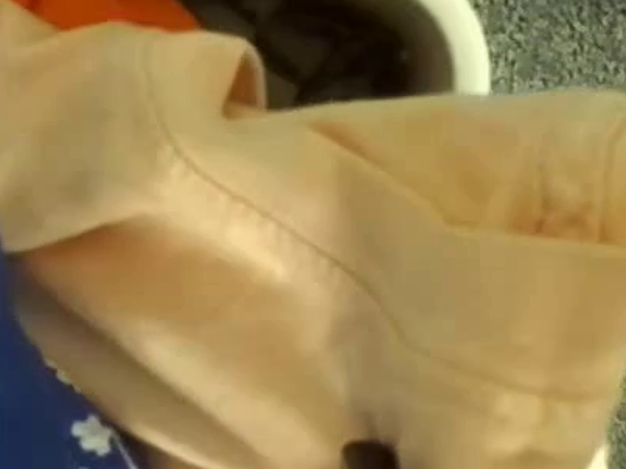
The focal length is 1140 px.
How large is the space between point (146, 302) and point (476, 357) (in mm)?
52

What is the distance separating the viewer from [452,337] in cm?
15.9

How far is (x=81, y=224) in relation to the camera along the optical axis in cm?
17.5

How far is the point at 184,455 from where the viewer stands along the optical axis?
6.82 inches

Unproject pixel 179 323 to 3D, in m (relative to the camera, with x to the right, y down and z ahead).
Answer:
(-0.021, 0.014, 0.174)

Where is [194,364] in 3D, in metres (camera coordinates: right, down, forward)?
(-0.018, 0.020, 0.172)

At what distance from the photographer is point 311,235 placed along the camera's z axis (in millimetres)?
171

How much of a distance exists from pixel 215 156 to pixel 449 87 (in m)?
0.050

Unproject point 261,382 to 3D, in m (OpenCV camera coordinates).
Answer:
(-0.008, 0.022, 0.171)

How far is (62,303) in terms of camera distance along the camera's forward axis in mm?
180

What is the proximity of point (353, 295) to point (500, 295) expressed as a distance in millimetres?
22

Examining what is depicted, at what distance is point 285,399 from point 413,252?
0.029m

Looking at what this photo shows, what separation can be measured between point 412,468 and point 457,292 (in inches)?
0.99

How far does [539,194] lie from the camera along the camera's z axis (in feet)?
0.538

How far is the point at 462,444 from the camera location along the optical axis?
6.01 inches

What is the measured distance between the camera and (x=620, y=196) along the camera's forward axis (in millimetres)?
160

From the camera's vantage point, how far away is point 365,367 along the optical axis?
166 mm
